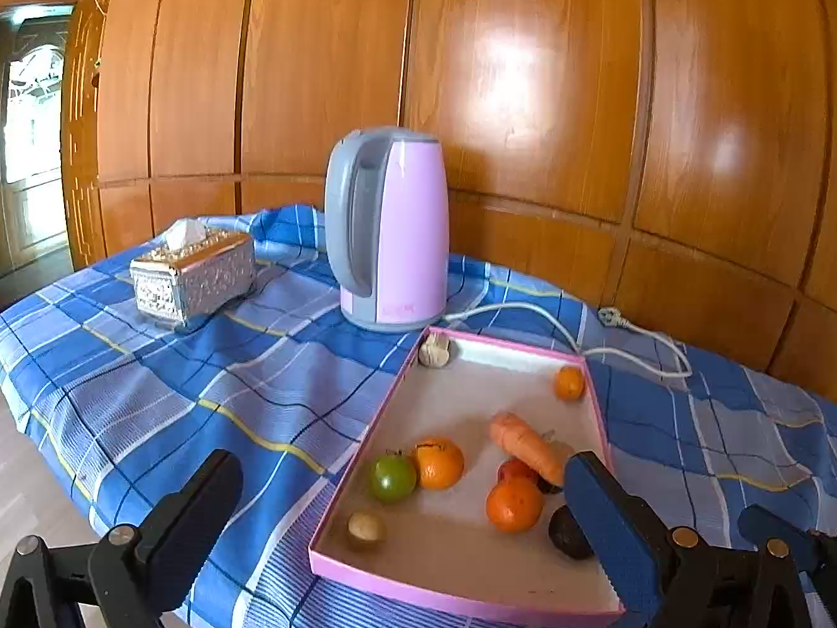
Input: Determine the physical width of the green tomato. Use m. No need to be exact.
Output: 0.03
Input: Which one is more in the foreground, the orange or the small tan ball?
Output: small tan ball
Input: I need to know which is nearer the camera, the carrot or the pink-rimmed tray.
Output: pink-rimmed tray
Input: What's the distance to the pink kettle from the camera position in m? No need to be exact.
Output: 0.42
